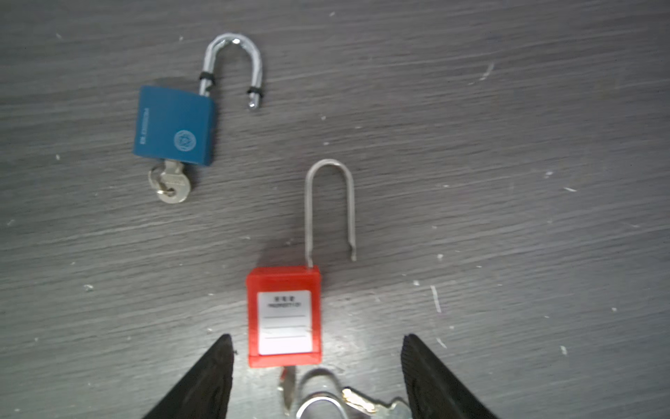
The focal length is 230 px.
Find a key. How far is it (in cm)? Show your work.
Pixel: (170, 184)
Endpoints: (156, 191), (184, 174)
Span in pixels = √((184 - 156)² + (191 - 174)²) = 33 px
True span ≈ 1.8 cm
Depth = focal length · true span / span in pixels = 230 · 1.8 / 33 = 12.5 cm
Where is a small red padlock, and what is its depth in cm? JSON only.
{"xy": [282, 288], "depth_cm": 12.4}
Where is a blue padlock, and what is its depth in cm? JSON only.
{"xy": [175, 114], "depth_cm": 12.2}
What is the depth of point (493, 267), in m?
0.150
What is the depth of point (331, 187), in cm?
14.3
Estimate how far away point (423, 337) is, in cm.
14.8
